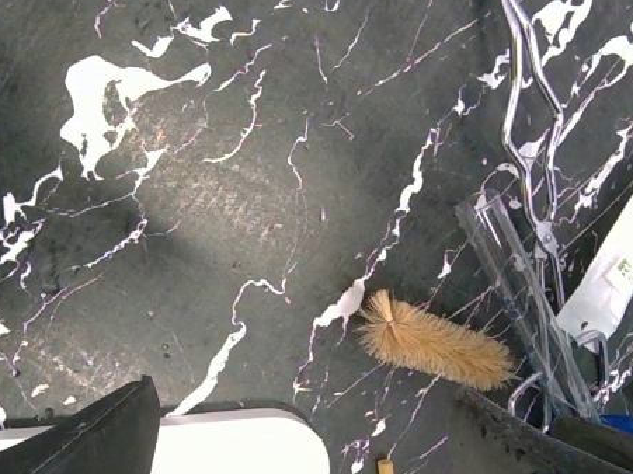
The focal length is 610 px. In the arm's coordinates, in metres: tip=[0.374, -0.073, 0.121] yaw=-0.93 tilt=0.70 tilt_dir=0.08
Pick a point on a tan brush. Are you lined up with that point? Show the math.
Tan brush: at (411, 340)
Spot straight below the gripper: (194, 299)
Offset right in the picture ≈ 0.085 m
Offset up in the picture ≈ -0.020 m
Picture right, in the arm's axes = (cos(yaw), sin(yaw)) = (cos(-0.93), sin(-0.93)) = (0.598, -0.802)
Picture up, in the arm's axes = (-sin(yaw), cos(yaw)) = (0.802, 0.598)
Move = offset right × picture right + offset up × picture up = 0.085 × (0.598, -0.802) + (-0.020) × (0.802, 0.598) = (0.035, -0.080) m
Target = tip + move = (0.374, -0.073) + (0.035, -0.080) = (0.409, -0.153) m
Distance to move = √(0.035² + (-0.080)²) = 0.087 m
Lined up (within 0.02 m)? 0.087 ≥ 0.02, so no
